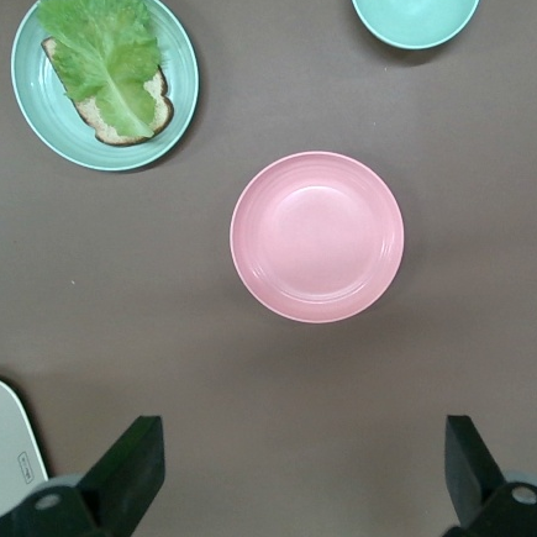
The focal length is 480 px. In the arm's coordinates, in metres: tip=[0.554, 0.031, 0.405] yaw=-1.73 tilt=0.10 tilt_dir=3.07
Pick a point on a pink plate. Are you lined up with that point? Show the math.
Pink plate: at (317, 235)
Going straight down, the gripper lands at: (323, 233)
Gap right in the image ≈ -0.007 m
Gap up in the image ≈ -0.002 m
Image right, in the arm's axes = (cos(yaw), sin(yaw)) = (cos(-1.73), sin(-1.73)) = (-0.159, -0.987)
Image up, in the arm's axes = (-sin(yaw), cos(yaw)) = (0.987, -0.159)
Move = gap right × image right + gap up × image up = -0.007 × (-0.159, -0.987) + (-0.002) × (0.987, -0.159) = (-0.001, 0.007) m
Goal = tip + move = (0.554, 0.031) + (-0.001, 0.007) = (0.553, 0.038) m
Distance to move = √((-0.001)² + 0.007²) = 0.007 m
Lined up (within 0.02 m)? 0.007 < 0.02, so yes
